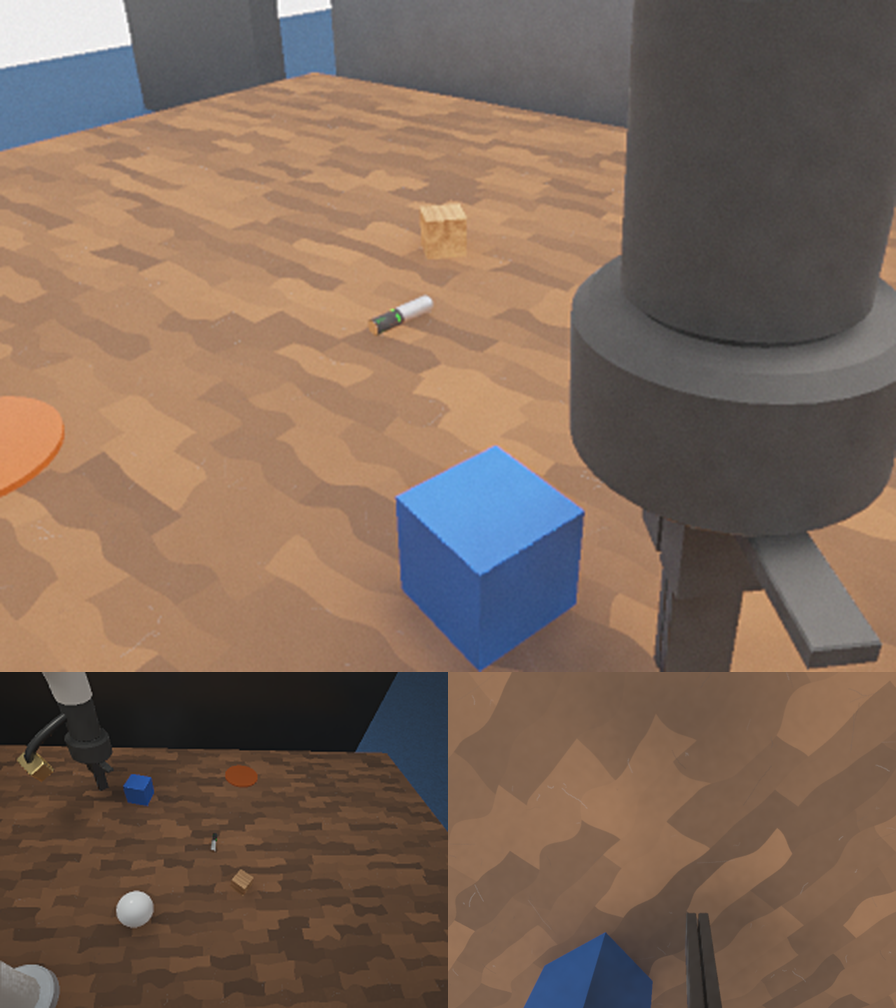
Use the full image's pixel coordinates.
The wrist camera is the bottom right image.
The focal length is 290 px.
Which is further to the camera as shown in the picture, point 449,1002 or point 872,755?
point 449,1002

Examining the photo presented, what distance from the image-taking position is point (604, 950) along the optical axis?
0.155m

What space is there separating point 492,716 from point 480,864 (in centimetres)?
7.3

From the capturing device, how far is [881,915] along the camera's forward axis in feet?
0.528

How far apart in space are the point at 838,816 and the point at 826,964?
98 mm

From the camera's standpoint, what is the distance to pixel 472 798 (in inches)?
5.23

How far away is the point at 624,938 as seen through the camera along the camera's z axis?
0.549ft

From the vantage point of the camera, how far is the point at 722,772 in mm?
128

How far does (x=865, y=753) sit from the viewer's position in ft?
0.411

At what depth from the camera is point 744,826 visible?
139 millimetres

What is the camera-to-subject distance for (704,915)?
12.5 cm

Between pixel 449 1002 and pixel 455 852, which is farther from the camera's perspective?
pixel 449 1002

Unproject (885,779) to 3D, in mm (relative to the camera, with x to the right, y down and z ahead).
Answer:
(97, -28, 130)

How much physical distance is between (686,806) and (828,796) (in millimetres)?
66

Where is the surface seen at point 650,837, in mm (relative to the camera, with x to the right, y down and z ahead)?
(-11, -1, 141)

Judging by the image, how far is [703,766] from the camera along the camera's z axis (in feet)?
0.418

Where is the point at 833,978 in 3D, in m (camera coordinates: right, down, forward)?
(0.103, 0.088, 0.181)

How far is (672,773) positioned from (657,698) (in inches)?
1.21

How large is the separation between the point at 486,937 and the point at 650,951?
0.096m

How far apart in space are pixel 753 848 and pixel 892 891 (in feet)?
0.271
